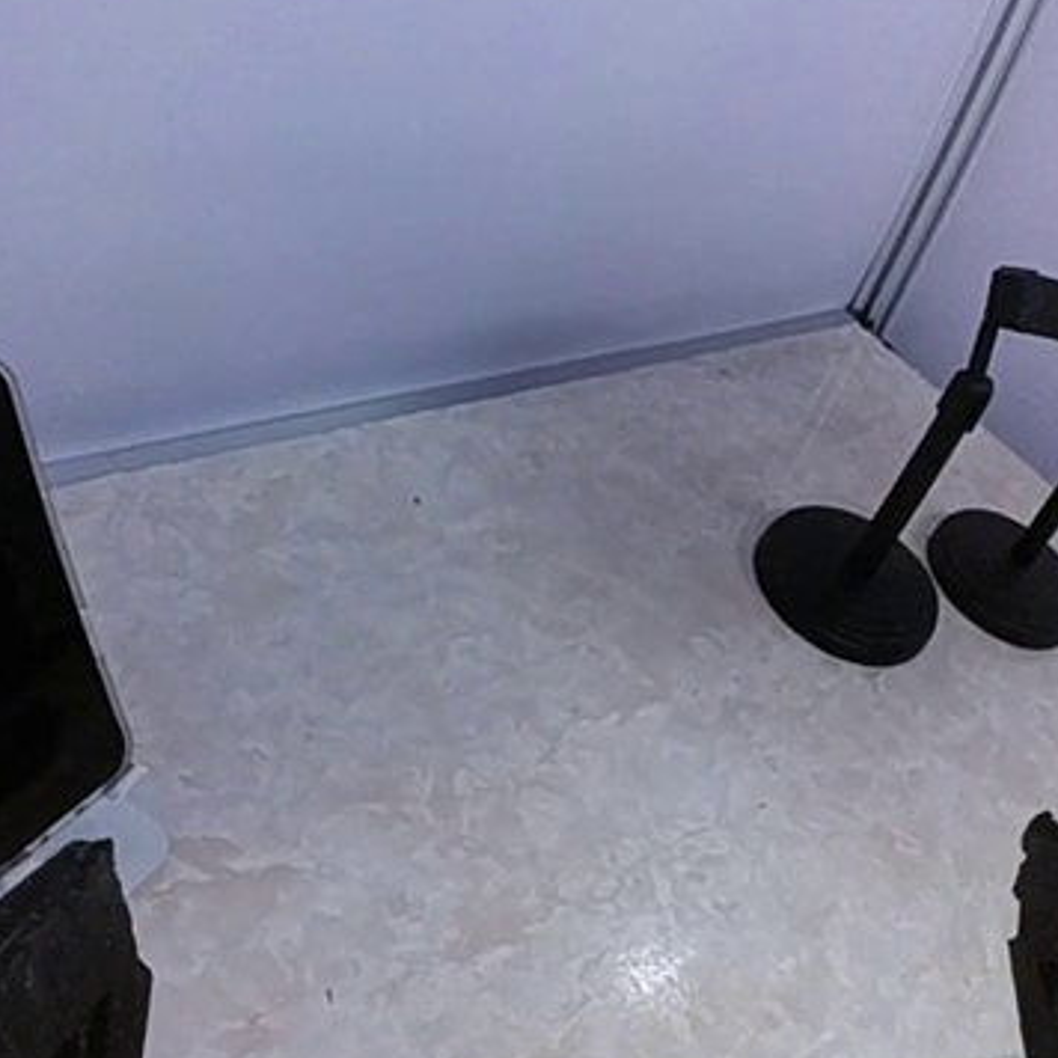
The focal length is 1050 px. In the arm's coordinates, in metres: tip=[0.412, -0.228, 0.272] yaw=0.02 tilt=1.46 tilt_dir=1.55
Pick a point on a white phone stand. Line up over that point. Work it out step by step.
White phone stand: at (114, 821)
Spot straight below the gripper: below the picture
Offset right in the picture ≈ -0.092 m
Offset up in the picture ≈ 0.143 m
Picture right, in the arm's axes = (cos(yaw), sin(yaw)) = (cos(0.02), sin(0.02)) = (1.000, 0.020)
Picture up, in the arm's axes = (-sin(yaw), cos(yaw)) = (-0.020, 1.000)
Move = offset right × picture right + offset up × picture up = -0.092 × (1.000, 0.020) + 0.143 × (-0.020, 1.000) = (-0.095, 0.141) m
New position = tip + move = (0.412, -0.228) + (-0.095, 0.141) = (0.317, -0.087) m
Distance to move = √((-0.095)² + 0.141²) = 0.170 m
Lined up already (within 0.02 m)? 0.170 ≥ 0.02, so no
